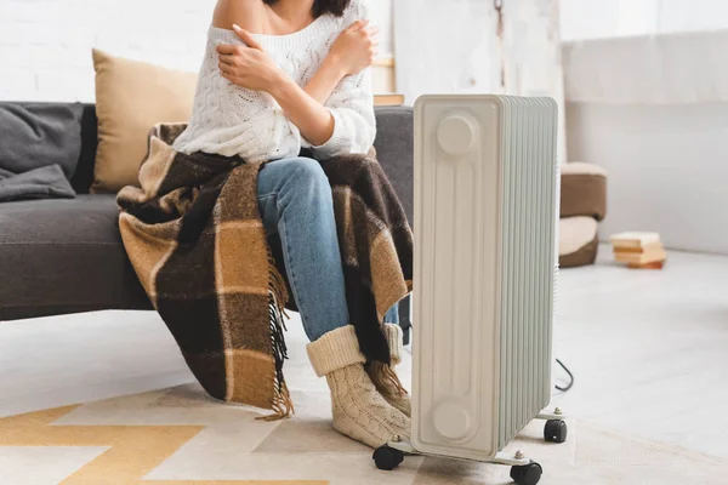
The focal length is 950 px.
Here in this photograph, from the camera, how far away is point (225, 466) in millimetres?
1491

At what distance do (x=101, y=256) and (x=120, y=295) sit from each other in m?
0.08

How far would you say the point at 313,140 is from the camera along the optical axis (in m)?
1.81

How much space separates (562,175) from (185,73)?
1635 millimetres

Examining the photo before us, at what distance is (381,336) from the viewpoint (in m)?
1.65

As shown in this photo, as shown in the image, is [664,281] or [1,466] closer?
[1,466]

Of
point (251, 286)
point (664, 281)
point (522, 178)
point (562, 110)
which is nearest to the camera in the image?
point (522, 178)

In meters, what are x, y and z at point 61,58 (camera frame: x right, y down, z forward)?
(-0.99, -0.60, 3.11)

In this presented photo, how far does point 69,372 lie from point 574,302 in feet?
4.82

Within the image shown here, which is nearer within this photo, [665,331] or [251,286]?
[251,286]

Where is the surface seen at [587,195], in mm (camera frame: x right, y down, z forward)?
(849, -177, 3609)

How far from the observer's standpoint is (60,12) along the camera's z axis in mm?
3096

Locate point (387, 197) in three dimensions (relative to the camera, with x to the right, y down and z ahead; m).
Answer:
(0.04, -0.08, 1.69)

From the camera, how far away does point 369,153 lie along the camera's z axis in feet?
6.49

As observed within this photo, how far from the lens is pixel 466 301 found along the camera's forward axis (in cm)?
132

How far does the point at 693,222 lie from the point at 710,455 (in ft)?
8.03

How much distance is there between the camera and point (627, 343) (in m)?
2.31

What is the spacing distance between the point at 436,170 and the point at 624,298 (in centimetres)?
172

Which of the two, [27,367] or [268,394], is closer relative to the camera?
[268,394]

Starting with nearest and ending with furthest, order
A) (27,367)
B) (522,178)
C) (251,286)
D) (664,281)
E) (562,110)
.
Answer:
(522,178)
(251,286)
(27,367)
(664,281)
(562,110)

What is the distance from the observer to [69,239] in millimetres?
1756

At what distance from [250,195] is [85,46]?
1.74 m

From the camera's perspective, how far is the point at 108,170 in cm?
236
